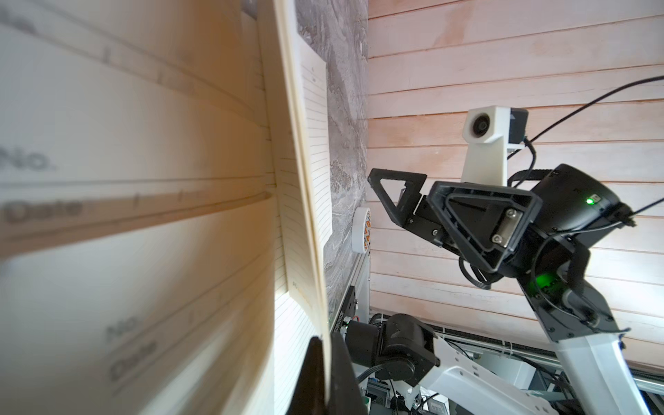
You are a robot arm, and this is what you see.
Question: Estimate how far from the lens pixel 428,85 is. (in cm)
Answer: 49.7 centimeters.

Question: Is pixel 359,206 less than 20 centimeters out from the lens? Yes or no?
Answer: No.

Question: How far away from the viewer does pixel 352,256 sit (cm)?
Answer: 48.1 centimeters.

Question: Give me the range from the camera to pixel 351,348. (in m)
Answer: 0.383 meters.

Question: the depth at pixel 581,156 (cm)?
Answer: 46.1 centimeters.

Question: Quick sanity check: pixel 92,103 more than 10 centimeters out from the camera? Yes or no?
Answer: No.

